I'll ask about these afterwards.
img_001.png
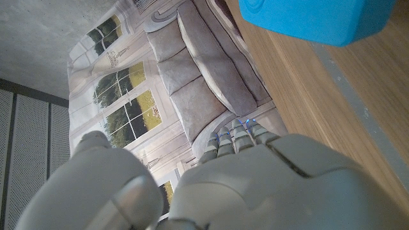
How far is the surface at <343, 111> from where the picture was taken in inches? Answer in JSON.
{"result_in": 8.1}
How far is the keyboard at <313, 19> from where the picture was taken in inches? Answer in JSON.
{"result_in": 4.1}
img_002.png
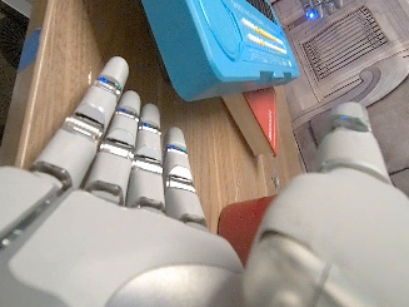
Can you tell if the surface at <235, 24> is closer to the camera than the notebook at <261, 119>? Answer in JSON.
{"result": true}
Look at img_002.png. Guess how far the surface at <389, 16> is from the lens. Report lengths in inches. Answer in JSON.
{"result_in": 30.0}
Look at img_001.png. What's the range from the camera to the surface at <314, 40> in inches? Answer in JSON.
{"result_in": 4.4}
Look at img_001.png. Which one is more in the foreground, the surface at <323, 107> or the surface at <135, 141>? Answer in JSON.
{"result": "surface at <323, 107>"}
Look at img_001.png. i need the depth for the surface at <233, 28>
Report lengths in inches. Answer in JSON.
{"result_in": 23.5}
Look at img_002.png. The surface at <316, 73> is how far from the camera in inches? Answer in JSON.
{"result_in": 33.3}
